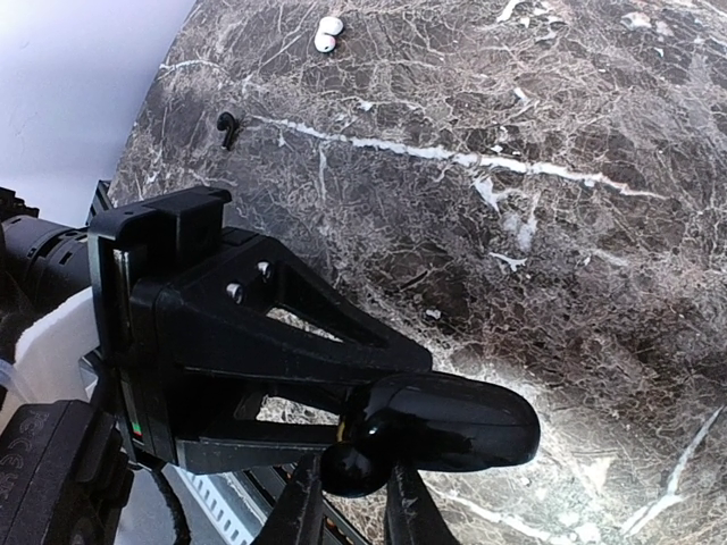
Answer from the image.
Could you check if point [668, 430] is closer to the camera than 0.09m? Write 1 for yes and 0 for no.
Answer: 0
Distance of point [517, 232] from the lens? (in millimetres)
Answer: I'd say 171mm.
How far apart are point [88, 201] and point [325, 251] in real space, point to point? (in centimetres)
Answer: Approximately 47.1cm.
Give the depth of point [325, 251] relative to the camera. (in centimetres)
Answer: It's about 23.3cm away.
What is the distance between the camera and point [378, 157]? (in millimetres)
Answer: Point [378, 157] sits about 217mm away.
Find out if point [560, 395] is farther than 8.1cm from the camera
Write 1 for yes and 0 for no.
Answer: 1
